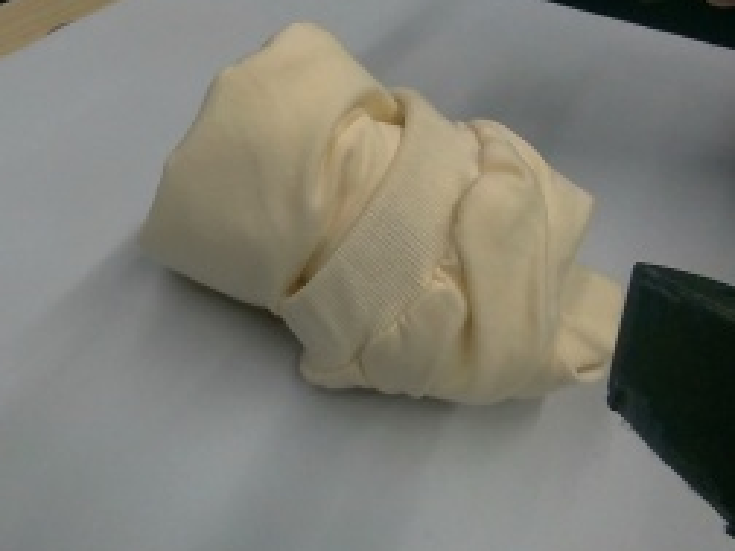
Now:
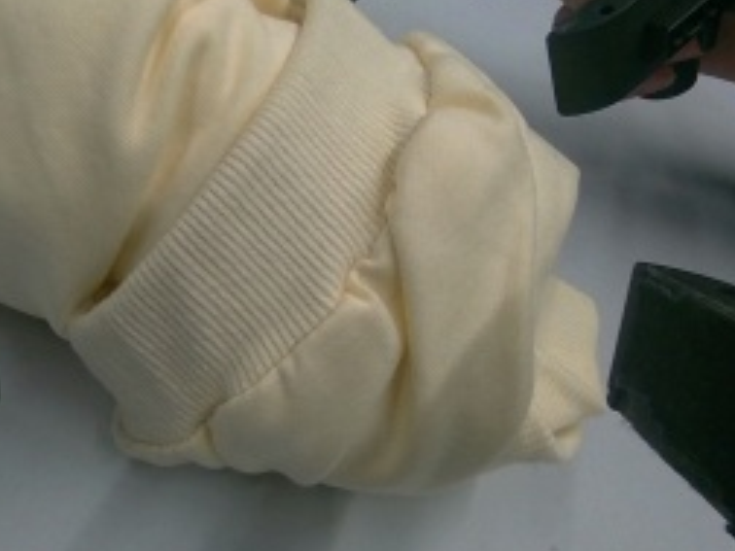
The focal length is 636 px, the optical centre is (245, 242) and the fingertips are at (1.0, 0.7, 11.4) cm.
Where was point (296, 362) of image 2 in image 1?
[407, 318]
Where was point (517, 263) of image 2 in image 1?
[536, 260]
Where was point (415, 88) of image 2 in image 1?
[473, 160]
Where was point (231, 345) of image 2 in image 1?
[371, 309]
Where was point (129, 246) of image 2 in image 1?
[313, 259]
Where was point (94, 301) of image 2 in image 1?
[295, 290]
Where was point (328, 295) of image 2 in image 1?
[423, 281]
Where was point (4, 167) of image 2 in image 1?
[249, 221]
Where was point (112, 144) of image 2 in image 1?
[305, 206]
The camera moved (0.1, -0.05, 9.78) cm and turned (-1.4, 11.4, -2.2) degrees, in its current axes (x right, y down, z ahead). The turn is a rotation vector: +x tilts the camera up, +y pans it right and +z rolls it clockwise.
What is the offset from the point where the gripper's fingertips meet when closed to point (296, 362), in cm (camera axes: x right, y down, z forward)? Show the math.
Same point in image 1: (407, 318)
Lens distortion: small
With the camera's turn undone = (407, 318) rotated by (1.4, -11.4, 2.2) degrees = (274, 304)
Parallax in y = 304 - 362 = -58 px
Pixels from centre = 304 - 242 = 62 px
Depth = (focal length · move down - pixels from centre · move ahead) / parallax = (636 · (-0.05) - 62 · 9.78) / (-58) = (-31.8 - 606.36) / (-58) = -638.16 / (-58) = 11.0 cm
Right of the camera = (x - centre x) · depth / focal length = (296 - 245) · 11.0 / 636 = 0.9 cm
Down from the camera = (y - centre y) · depth / focal length = (362 - 242) · 11.0 / 636 = 2.1 cm
Offset = (right, down, depth) - fingertips = (0.9, 2.1, 11.0) - (1.0, 0.7, 11.4) = (-0.1, 1.4, -0.4) cm
Between the fingers? maybe
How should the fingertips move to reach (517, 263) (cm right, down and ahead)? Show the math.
Same point in image 1: (536, 260)
Lens distortion: small
With the camera's turn undone = (536, 260) rotated by (1.4, -11.4, 2.2) degrees = (393, 252)
Parallax in x = 393 - 517 = -124 px
Pixels from centre = 393 - 245 = 148 px
Depth = (focal length · move right - pixels from centre · move ahead) / parallax = (636 · 0.1 - 148 · 9.78) / (-124) = (63.6 - 1447.44) / (-124) = -1383.84 / (-124) = 11.2 cm
Right of the camera = (x - centre x) · depth / focal length = (517 - 245) · 11.2 / 636 = 4.8 cm
Down from the camera = (y - centre y) · depth / focal length = (263 - 242) · 11.2 / 636 = 0.4 cm
Offset = (right, down, depth) - fingertips = (4.8, 0.4, 11.2) - (1.0, 0.7, 11.4) = (3.8, -0.3, -0.2) cm
Between the fingers? maybe
